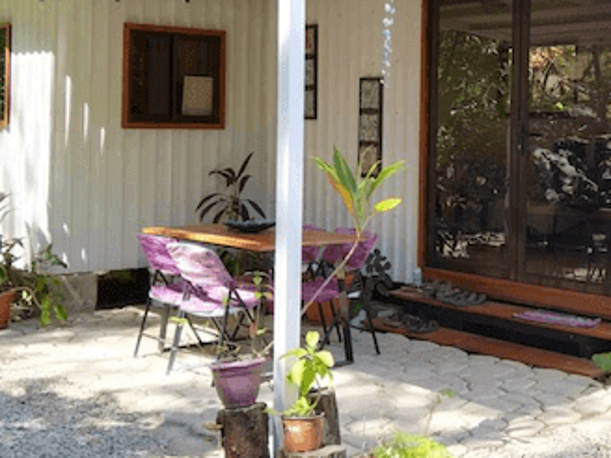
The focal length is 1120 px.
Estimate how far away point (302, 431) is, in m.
4.48
